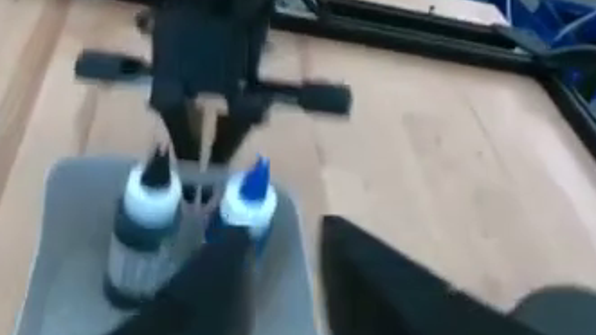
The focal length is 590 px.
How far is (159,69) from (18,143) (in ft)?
0.467

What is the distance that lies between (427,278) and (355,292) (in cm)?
1.1

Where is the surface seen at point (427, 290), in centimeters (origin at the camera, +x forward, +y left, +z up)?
(7.8, -1.6, -1.6)

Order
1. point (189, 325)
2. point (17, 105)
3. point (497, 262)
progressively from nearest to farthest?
point (189, 325), point (17, 105), point (497, 262)

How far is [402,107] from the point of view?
1.922ft

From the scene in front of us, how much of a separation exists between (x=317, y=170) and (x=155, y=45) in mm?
194

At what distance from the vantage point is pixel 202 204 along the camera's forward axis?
1.241 ft

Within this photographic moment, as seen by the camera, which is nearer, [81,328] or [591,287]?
[81,328]

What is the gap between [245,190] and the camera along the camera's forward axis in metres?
0.299

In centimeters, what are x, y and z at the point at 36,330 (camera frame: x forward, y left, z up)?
(30.4, 14.1, -8.8)

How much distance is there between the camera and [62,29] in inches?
20.30

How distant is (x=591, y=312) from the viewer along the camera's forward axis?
0.416 metres

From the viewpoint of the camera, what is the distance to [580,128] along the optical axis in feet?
2.123

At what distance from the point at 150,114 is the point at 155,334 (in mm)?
424

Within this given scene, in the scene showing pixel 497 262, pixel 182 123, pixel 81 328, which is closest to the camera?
pixel 81 328

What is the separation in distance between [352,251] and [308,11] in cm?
56.8

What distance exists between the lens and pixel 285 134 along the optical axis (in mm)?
501

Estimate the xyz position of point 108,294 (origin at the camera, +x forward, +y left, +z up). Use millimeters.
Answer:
(333, 110, -74)

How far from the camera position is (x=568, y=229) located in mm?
522

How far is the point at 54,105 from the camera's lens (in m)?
0.441

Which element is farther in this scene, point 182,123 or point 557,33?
point 557,33

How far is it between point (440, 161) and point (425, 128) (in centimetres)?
4.5

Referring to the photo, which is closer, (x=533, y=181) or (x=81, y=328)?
(x=81, y=328)
